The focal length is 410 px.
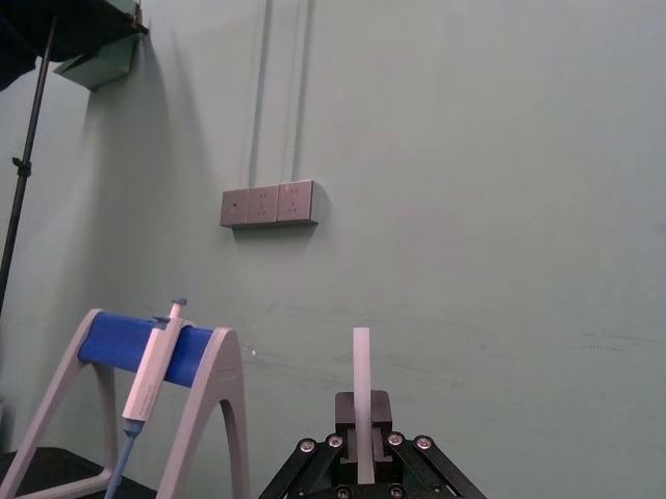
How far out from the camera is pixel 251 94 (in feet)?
3.476

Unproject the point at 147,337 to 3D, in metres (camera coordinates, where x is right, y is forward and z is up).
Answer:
(-0.255, 0.549, -0.110)

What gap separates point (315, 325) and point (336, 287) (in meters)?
0.093

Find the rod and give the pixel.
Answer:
(361,382)

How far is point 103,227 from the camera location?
132.6 centimetres

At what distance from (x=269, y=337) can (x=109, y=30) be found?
3.422 ft

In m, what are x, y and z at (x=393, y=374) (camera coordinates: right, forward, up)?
(0.105, 0.756, -0.219)

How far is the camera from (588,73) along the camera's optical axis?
2.186 feet

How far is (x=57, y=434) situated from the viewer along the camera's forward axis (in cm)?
130.3

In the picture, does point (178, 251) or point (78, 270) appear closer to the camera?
point (178, 251)

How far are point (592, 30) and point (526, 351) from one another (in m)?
0.542

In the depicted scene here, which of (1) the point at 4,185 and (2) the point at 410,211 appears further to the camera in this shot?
(1) the point at 4,185

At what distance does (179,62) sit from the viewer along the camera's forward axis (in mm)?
1249

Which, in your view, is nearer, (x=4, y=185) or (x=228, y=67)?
(x=228, y=67)

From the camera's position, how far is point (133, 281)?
1.201 m

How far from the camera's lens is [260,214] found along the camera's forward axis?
933 millimetres

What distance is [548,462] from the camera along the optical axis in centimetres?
61.1

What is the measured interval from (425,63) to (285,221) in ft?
1.421
